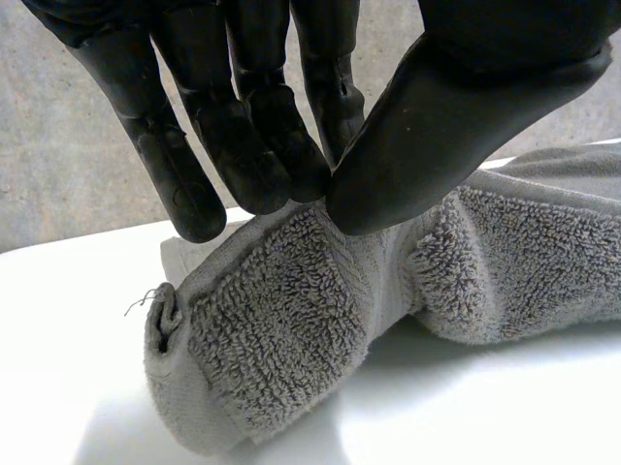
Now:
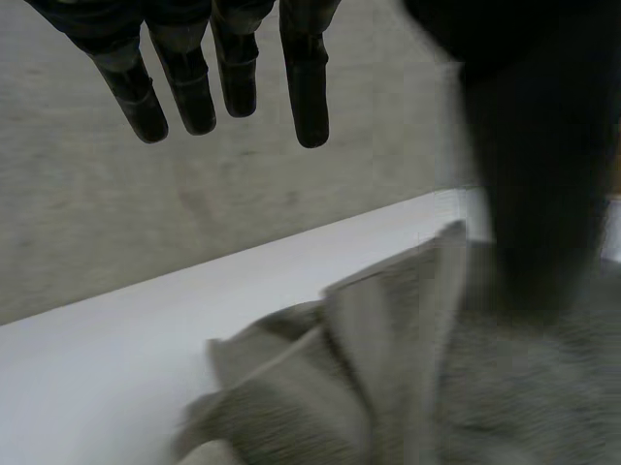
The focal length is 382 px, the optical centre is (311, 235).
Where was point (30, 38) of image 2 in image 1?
out of view
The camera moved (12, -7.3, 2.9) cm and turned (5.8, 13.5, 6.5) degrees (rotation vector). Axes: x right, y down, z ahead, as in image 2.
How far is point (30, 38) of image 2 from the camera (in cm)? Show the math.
Same point in image 1: out of view, so can't triangulate
Depth: about 48.7 cm
